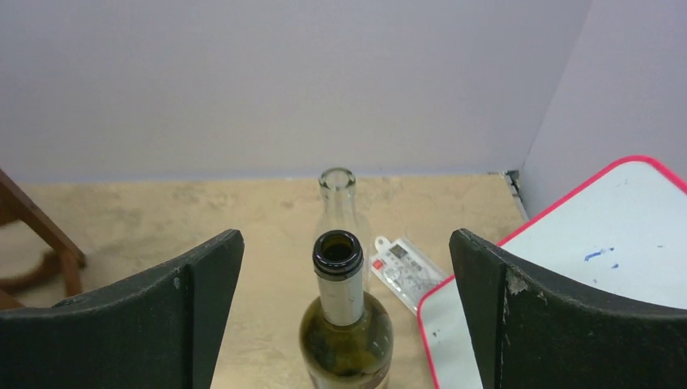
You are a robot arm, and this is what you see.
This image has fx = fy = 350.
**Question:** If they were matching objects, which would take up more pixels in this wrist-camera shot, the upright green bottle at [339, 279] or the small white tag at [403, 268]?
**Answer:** The upright green bottle

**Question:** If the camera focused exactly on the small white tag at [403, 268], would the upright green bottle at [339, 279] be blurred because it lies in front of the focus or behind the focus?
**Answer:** In front of the focus

